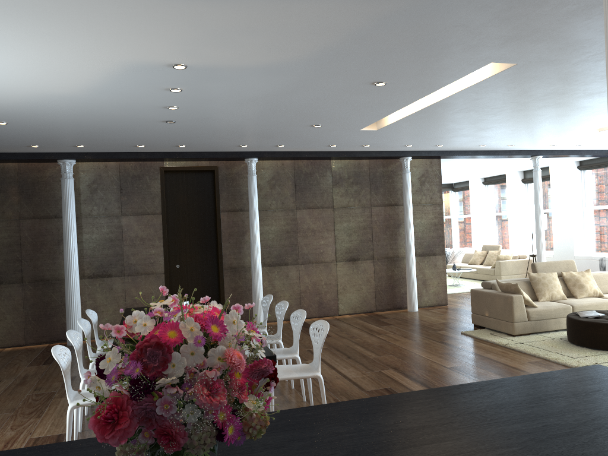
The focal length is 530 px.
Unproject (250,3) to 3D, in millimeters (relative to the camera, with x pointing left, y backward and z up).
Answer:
(318, -3148, 1340)

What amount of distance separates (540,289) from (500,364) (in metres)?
2.39

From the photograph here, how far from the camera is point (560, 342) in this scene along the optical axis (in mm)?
6774

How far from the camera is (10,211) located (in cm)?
828

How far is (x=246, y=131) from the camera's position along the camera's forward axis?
23.4 feet

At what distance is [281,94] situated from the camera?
526 cm

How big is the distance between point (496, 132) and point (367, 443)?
7.34 metres

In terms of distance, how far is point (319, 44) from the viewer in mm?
3893

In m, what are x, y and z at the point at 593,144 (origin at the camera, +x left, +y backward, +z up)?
(-5.55, -10.10, 1.60)

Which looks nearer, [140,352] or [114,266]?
[140,352]

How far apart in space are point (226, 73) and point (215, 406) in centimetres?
364

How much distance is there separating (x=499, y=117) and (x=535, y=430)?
599 cm

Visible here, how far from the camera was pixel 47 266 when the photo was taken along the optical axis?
8416 mm

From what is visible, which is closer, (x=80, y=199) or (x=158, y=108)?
(x=158, y=108)

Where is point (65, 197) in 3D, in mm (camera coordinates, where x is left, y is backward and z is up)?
(3731, -8219, 477)

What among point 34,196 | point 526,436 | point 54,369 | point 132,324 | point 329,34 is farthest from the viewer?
point 34,196

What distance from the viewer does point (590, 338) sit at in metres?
6.36

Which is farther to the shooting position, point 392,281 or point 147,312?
point 392,281

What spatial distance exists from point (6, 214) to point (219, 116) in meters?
4.38

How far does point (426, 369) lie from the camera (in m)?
5.92

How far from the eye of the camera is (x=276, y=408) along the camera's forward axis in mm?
4838

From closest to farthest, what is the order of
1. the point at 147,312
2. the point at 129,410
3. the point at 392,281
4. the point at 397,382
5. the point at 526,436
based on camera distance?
the point at 129,410
the point at 526,436
the point at 397,382
the point at 147,312
the point at 392,281

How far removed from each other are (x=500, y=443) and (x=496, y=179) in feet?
51.1
